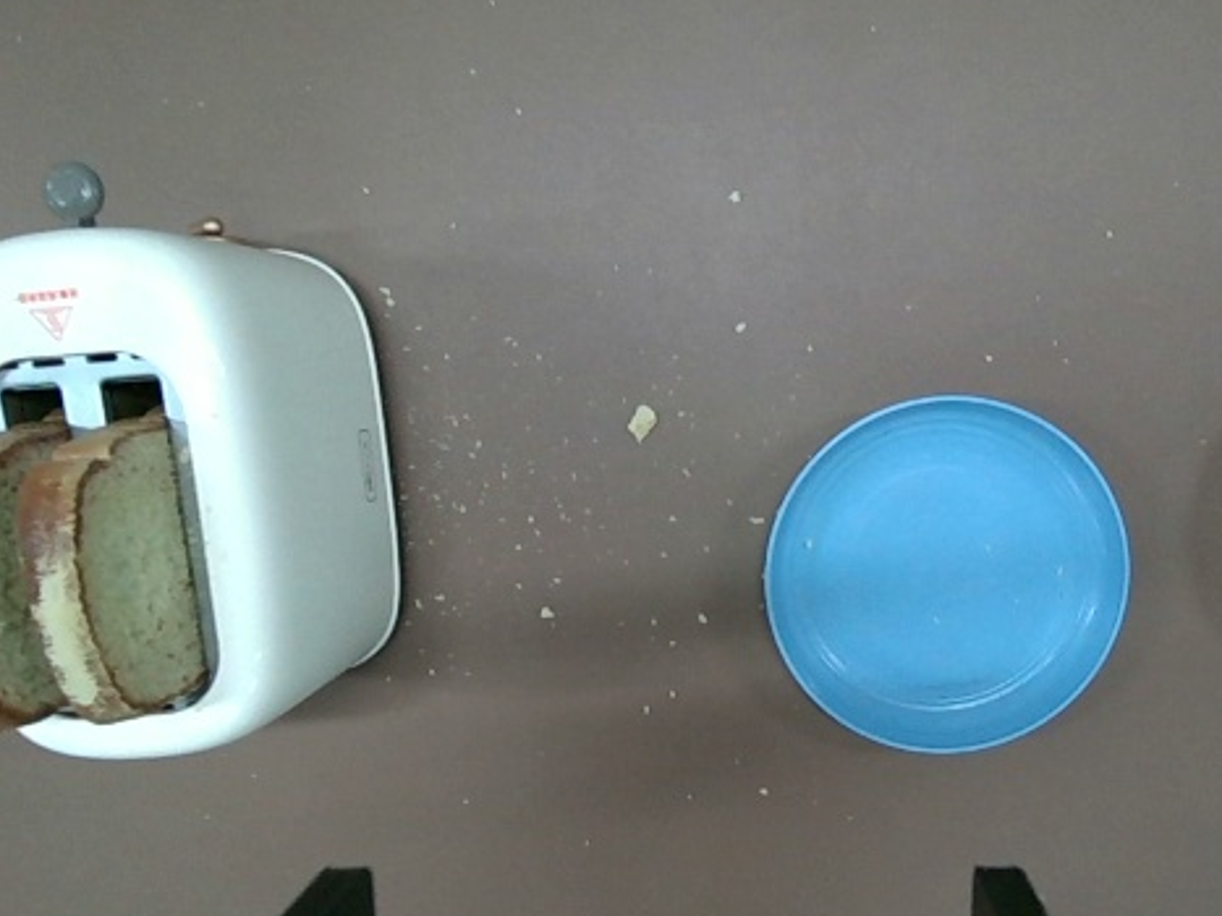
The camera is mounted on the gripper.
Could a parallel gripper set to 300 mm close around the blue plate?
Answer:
yes
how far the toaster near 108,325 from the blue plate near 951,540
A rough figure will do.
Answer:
~418 mm
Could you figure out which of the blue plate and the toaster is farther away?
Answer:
the blue plate
